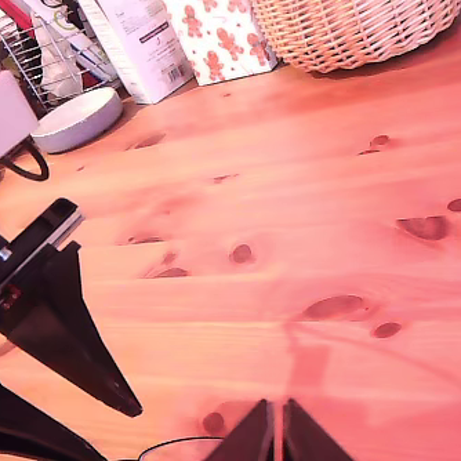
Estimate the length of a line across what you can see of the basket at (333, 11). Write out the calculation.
Actual size ≈ 20.3 cm
Opposite edges: (254, 12), (458, 12)
Size in pixels = 458 - 254 = 204 px
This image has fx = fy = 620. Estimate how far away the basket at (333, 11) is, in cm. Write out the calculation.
Depth = focal length · actual size / size in pixels = 620 · 20.3 / 204 = 61.7 cm
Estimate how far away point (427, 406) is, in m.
0.283
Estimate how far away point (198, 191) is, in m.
0.564
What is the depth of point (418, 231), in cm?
38.7
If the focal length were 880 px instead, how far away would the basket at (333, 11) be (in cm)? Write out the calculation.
Depth = focal length · actual size / size in pixels = 880 · 20.3 / 204 = 87.6 cm
